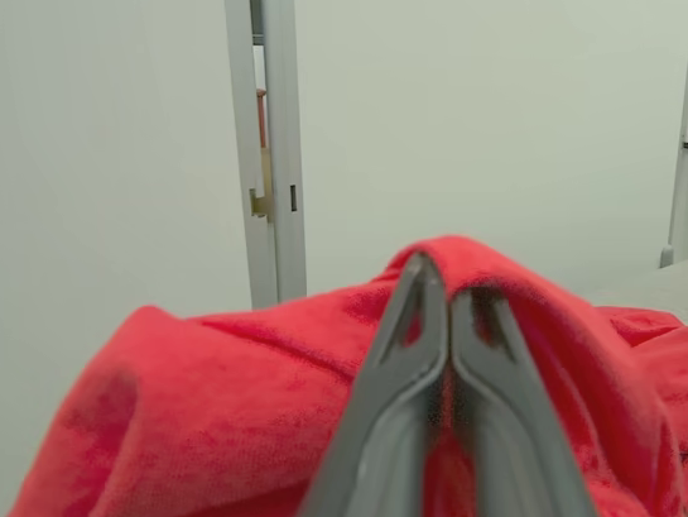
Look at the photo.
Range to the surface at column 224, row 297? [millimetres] 800 mm
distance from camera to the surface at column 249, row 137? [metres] 0.774 m
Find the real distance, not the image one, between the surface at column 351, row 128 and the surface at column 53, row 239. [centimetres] 38.1 cm
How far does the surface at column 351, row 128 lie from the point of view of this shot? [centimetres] 84.1 cm
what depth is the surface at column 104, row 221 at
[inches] 27.9 in
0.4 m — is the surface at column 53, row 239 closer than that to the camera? no
